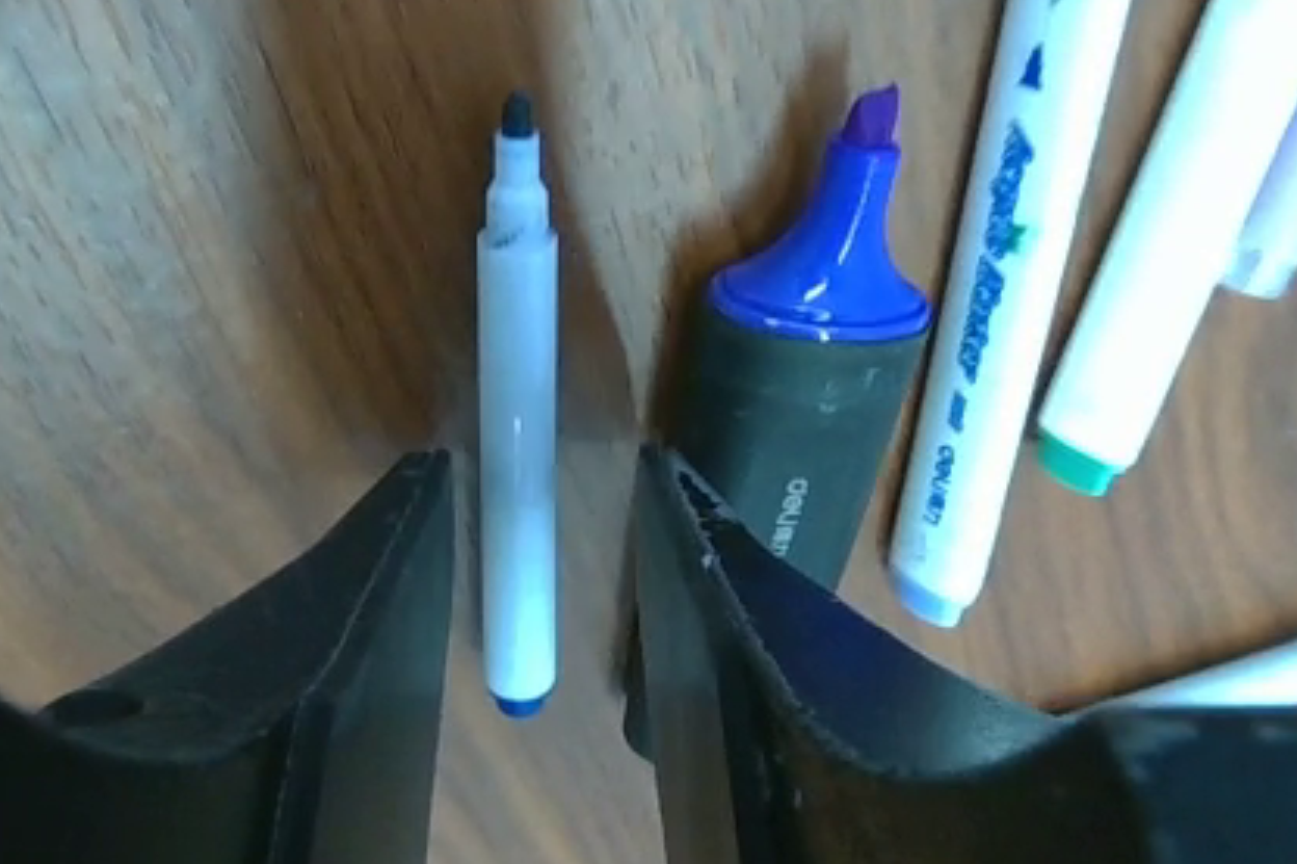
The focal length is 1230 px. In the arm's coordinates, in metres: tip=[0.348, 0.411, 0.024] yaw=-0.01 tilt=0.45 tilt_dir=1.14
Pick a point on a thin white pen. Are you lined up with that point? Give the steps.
Thin white pen: at (519, 428)
Where the gripper would land: (538, 464)
Offset right in the image ≈ -0.003 m
Offset up in the image ≈ 0.006 m
Image right, in the arm's axes = (cos(yaw), sin(yaw)) = (cos(-0.01), sin(-0.01)) = (1.000, -0.010)
Image up, in the arm's axes = (-sin(yaw), cos(yaw)) = (0.010, 1.000)
Move = offset right · image right + offset up · image up = -0.003 · (1.000, -0.010) + 0.006 · (0.010, 1.000) = (-0.003, 0.006) m
New position = tip + move = (0.348, 0.411) + (-0.003, 0.006) = (0.345, 0.417) m
Length of the move = √((-0.003)² + 0.006²) = 0.007 m
Lined up (within 0.02 m)? 0.007 < 0.02, so yes
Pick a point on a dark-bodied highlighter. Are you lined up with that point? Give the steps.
Dark-bodied highlighter: at (793, 413)
Where the gripper would land: (538, 464)
Offset right in the image ≈ 0.028 m
Offset up in the image ≈ 0.010 m
Image right, in the arm's axes = (cos(yaw), sin(yaw)) = (cos(-0.01), sin(-0.01)) = (1.000, -0.010)
Image up, in the arm's axes = (-sin(yaw), cos(yaw)) = (0.010, 1.000)
Move = offset right · image right + offset up · image up = 0.028 · (1.000, -0.010) + 0.010 · (0.010, 1.000) = (0.028, 0.010) m
New position = tip + move = (0.348, 0.411) + (0.028, 0.010) = (0.376, 0.421) m
Length of the move = √(0.028² + 0.010²) = 0.030 m
Lined up (within 0.02 m)? 0.030 ≥ 0.02, so no
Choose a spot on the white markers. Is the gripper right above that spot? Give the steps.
White markers: at (1027, 272)
Where the gripper would land: (538, 464)
Offset right in the image ≈ 0.058 m
Offset up in the image ≈ 0.023 m
Image right, in the arm's axes = (cos(yaw), sin(yaw)) = (cos(-0.01), sin(-0.01)) = (1.000, -0.010)
Image up, in the arm's axes = (-sin(yaw), cos(yaw)) = (0.010, 1.000)
Move = offset right · image right + offset up · image up = 0.058 · (1.000, -0.010) + 0.023 · (0.010, 1.000) = (0.058, 0.022) m
New position = tip + move = (0.348, 0.411) + (0.058, 0.022) = (0.406, 0.433) m
Length of the move = √(0.058² + 0.022²) = 0.062 m
Lined up (within 0.02 m)? 0.062 ≥ 0.02, so no
